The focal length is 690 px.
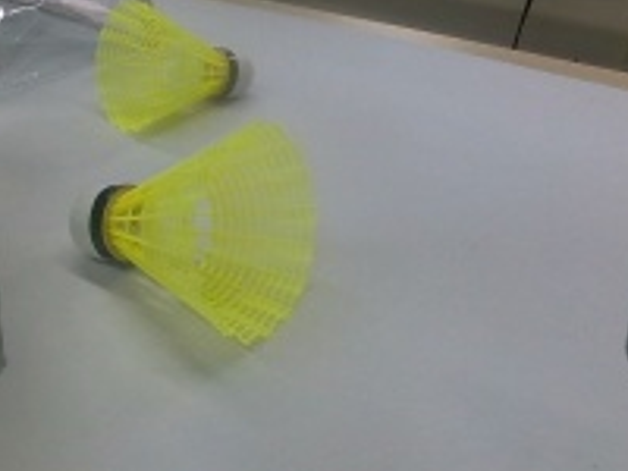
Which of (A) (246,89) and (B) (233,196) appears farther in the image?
(A) (246,89)

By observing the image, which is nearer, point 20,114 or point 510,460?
point 510,460

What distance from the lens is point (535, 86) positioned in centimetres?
40.8

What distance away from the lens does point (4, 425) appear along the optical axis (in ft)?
0.571

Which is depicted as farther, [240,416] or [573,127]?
[573,127]

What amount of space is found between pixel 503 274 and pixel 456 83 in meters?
0.189

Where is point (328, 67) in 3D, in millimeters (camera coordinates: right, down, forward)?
(8, -104, 420)

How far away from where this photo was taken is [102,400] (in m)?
0.183

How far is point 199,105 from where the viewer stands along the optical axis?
1.180 ft

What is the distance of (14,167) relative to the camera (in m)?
0.290

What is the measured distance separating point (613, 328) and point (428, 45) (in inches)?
11.23

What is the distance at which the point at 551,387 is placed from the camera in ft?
0.666

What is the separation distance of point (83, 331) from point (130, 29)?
19.1 cm

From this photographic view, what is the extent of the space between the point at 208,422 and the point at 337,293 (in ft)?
0.224

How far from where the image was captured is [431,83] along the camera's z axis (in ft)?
1.323

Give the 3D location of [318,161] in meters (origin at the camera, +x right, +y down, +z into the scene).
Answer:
(0.001, -0.034, 0.314)

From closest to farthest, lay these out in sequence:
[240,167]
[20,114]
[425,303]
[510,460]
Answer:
[510,460], [240,167], [425,303], [20,114]

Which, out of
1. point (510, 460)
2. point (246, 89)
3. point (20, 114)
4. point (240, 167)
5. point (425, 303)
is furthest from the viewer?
point (246, 89)

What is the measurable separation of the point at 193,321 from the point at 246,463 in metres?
0.056

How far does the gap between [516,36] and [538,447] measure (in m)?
1.704

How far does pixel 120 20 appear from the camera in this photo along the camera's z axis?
336mm

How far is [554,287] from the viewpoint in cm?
24.4

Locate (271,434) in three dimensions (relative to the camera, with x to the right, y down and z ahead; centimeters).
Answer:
(-1.1, 5.1, 17.9)
